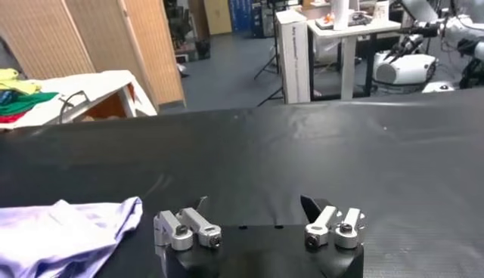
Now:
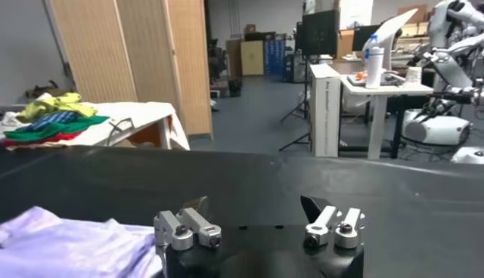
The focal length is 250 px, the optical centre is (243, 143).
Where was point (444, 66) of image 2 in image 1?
[411, 1]
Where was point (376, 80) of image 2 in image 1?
[344, 20]
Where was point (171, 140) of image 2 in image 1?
[136, 110]
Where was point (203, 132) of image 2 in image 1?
[174, 100]
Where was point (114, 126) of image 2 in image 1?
[65, 102]
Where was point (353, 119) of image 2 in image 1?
[325, 68]
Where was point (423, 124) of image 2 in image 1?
[393, 64]
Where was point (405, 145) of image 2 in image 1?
[377, 88]
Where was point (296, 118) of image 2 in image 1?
[269, 74]
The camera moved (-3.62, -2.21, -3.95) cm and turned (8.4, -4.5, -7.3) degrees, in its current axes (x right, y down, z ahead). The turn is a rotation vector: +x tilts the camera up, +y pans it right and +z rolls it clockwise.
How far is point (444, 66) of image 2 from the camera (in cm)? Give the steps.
Same point in image 1: (411, 1)
Lens distortion: small
Without the rotation = (411, 1) rotated by (-8.4, 4.5, 7.3) degrees = (444, 62)
Shift in y = 62 - 66 = -4 px, too small to triangulate
Depth by eye ~ 223.2 cm
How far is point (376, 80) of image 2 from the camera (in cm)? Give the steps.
Same point in image 1: (344, 20)
Lens distortion: small
Without the rotation = (344, 20) rotated by (-8.4, 4.5, 7.3) degrees = (374, 74)
Shift in y = 74 - 80 = -6 px, too small to triangulate
Depth by eye ~ 123.7 cm
